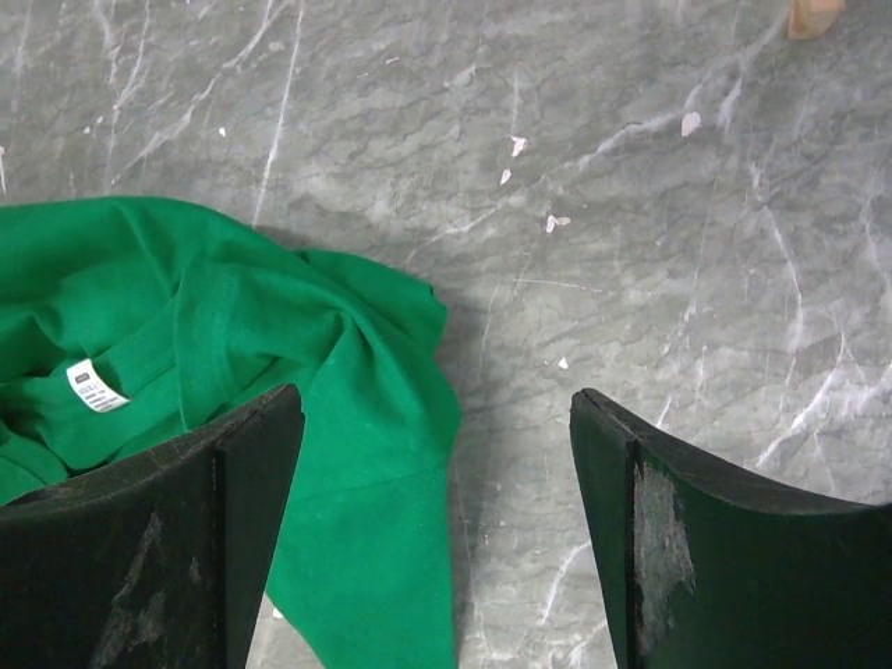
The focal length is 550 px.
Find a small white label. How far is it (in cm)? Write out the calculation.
Position in the image: (91, 389)
Edges: (73, 366), (113, 408)
Size in the image = sqrt((113 - 73)**2 + (408 - 366)**2) = 58 px
Physical size ~ 2.9 cm
Distance = focal length * physical size / size in the image = 550 * 2.9 / 58 = 27.5 cm
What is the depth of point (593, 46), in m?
0.25
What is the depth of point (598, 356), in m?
0.26
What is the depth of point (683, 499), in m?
0.08
